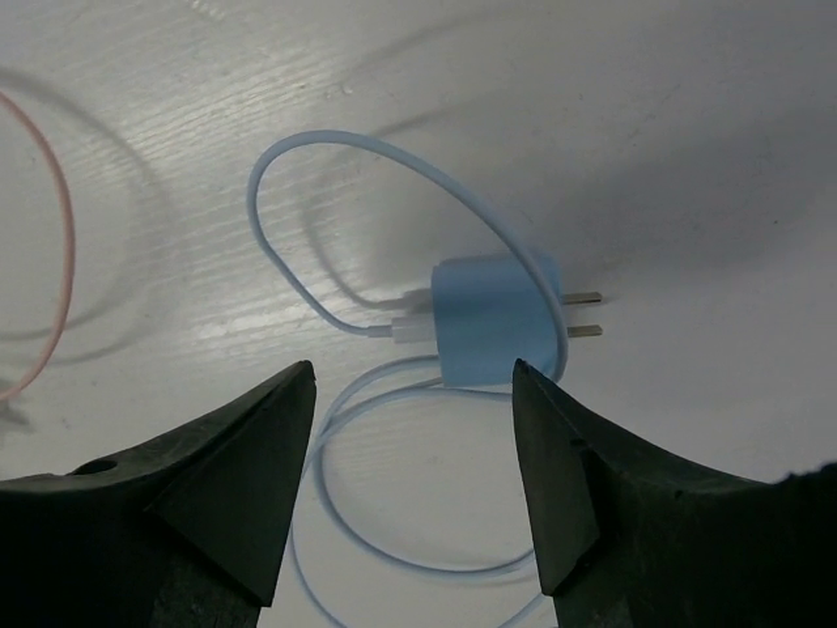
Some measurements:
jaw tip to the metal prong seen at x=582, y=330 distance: 78 mm
